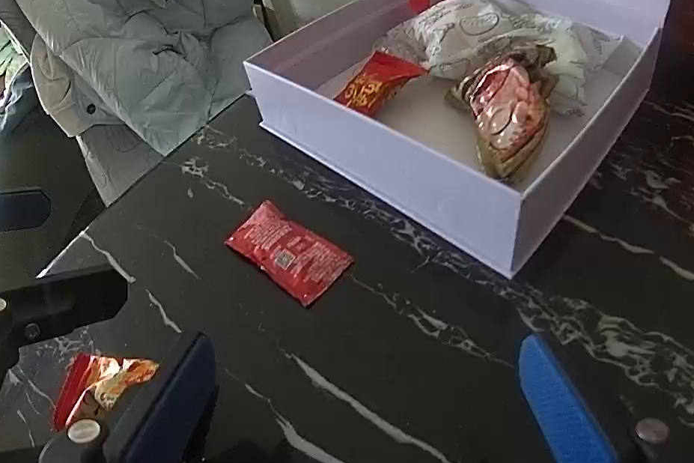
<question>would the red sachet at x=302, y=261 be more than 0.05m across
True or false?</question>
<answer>false</answer>
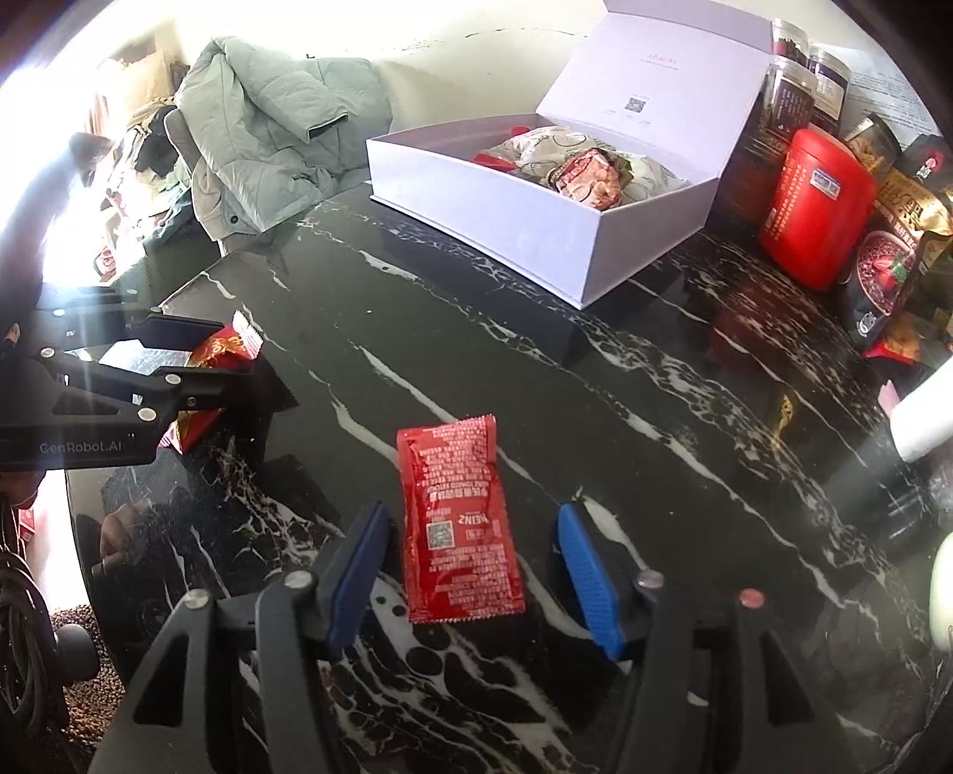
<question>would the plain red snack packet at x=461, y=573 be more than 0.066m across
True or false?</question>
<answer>false</answer>
